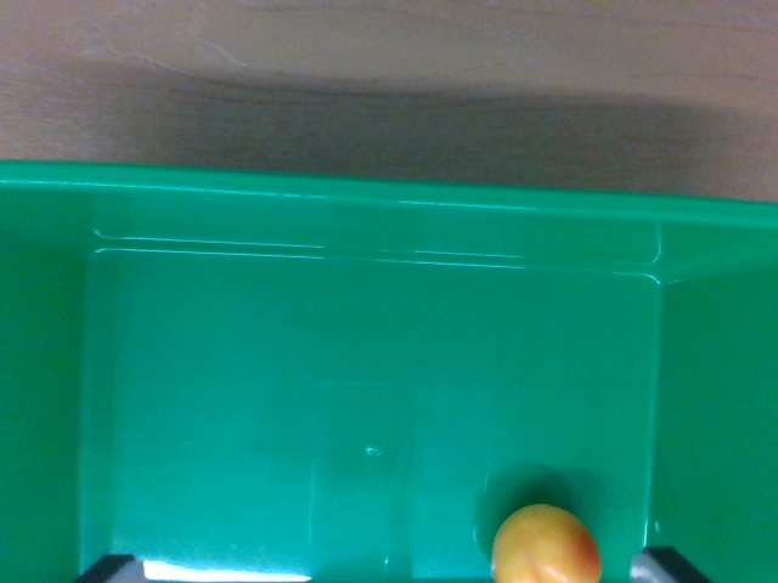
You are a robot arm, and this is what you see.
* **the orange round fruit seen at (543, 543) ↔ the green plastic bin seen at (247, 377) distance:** 19.4 centimetres.
